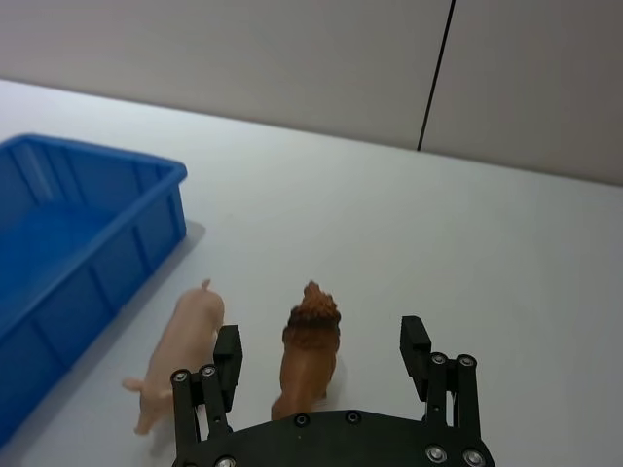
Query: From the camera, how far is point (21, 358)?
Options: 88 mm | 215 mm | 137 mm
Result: 215 mm
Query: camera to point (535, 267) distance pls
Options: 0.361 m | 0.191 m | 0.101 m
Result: 0.361 m
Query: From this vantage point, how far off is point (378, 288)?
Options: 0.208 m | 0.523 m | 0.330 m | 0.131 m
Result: 0.330 m
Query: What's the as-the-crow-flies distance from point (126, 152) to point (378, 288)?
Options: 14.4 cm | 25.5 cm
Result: 25.5 cm
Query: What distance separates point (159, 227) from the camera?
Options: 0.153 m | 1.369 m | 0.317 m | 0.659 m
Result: 0.317 m
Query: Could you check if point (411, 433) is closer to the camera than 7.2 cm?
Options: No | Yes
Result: No
